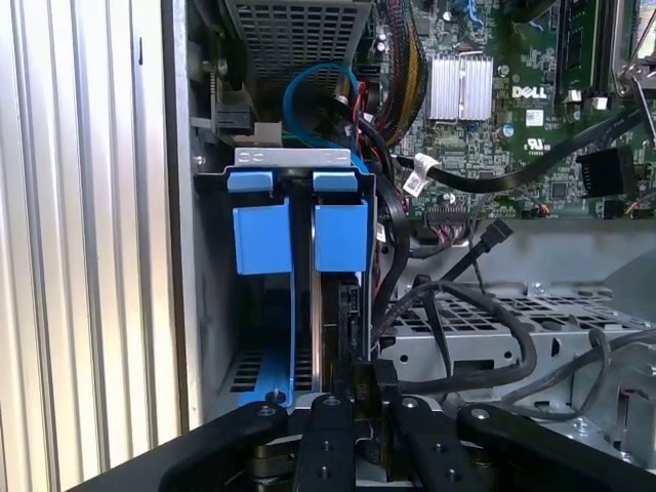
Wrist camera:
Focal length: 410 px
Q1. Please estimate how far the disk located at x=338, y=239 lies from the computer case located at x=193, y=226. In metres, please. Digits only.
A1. 0.054

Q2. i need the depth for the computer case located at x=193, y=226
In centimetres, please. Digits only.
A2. 14.3

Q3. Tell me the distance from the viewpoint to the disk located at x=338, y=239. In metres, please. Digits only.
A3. 0.158

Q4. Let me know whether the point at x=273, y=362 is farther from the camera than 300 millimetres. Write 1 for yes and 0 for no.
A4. 0

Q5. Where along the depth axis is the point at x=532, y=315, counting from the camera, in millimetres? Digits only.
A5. 266

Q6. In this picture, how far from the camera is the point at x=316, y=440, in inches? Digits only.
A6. 3.6

